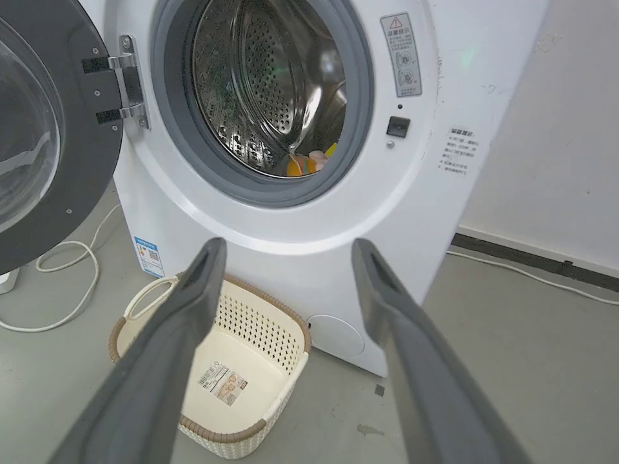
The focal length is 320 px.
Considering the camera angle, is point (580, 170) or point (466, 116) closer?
point (466, 116)

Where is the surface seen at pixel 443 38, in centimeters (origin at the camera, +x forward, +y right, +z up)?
(30.0, 12.4, 18.0)

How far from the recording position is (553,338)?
2.478 feet

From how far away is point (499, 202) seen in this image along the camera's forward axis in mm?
883

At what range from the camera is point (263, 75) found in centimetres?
78.9

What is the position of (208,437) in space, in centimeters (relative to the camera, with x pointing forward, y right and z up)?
(38.6, -12.7, -26.0)

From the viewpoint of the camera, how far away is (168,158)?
21.37 inches

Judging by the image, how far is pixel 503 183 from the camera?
2.798 feet

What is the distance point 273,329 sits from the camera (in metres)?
0.600

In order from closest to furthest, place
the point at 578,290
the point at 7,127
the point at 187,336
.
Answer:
the point at 187,336
the point at 7,127
the point at 578,290

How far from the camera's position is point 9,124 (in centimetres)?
31.5

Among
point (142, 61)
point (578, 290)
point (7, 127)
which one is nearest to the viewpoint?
point (7, 127)

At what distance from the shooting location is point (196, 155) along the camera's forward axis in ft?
1.687

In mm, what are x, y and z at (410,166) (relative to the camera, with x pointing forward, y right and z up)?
(391, 120, 78)

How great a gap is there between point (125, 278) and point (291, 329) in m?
0.495

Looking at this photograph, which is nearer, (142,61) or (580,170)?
(142,61)

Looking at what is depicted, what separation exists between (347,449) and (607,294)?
0.829 metres

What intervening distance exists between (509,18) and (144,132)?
0.525 meters

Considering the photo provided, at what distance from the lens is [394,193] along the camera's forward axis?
0.415m

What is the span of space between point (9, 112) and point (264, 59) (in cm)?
58.6

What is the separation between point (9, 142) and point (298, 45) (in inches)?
23.60

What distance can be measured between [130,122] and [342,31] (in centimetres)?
38.4
